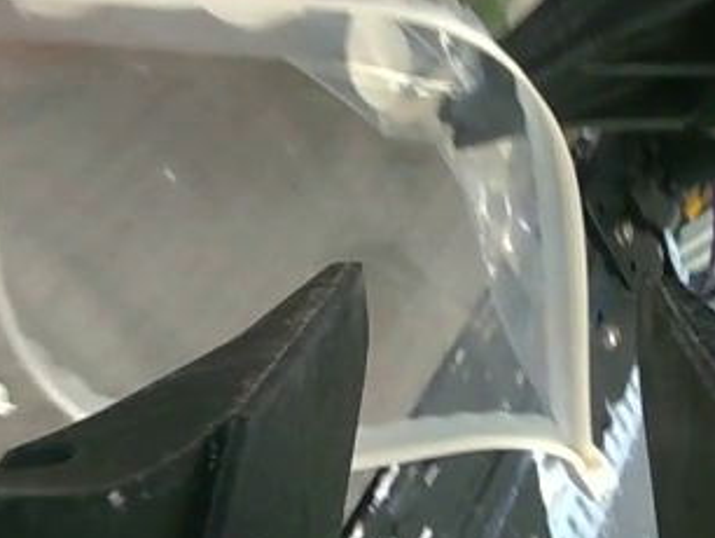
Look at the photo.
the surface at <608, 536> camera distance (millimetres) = 436
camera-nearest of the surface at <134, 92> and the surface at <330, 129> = surface at <134, 92>
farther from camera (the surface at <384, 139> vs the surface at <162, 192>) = surface at <384, 139>
